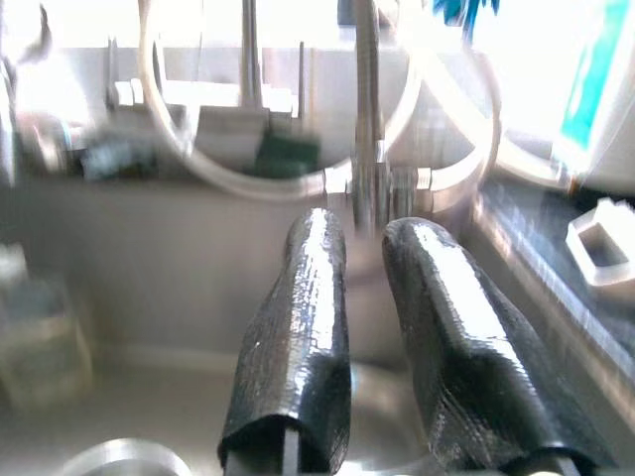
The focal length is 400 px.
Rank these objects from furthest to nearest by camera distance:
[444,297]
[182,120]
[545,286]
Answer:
1. [182,120]
2. [545,286]
3. [444,297]

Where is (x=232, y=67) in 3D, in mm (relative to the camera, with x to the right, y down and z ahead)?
(-85, -165, 399)

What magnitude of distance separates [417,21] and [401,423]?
365mm

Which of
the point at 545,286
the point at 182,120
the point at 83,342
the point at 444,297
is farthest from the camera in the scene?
the point at 83,342

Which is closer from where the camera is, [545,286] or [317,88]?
[545,286]

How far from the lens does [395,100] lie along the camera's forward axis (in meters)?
0.36

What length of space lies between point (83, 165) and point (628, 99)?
456mm

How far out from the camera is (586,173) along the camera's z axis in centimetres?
28.6

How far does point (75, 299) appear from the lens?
43.2 cm

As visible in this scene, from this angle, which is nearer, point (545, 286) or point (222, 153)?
point (545, 286)

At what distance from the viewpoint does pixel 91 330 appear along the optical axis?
458mm

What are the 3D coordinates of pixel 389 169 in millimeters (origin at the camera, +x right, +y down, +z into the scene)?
(44, -38, 243)

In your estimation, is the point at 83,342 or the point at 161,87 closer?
the point at 161,87

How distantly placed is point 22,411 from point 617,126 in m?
0.58

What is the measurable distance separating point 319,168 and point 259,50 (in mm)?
124

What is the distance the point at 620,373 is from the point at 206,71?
40.3 centimetres

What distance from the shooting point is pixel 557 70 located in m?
0.34

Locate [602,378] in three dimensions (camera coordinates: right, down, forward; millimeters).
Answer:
(115, 59, 160)

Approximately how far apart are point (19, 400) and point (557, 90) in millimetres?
602

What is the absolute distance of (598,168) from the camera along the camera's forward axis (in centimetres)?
27.8

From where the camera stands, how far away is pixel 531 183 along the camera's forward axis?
13.04 inches

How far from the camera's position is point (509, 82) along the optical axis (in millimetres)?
351

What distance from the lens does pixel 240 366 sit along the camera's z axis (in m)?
0.06
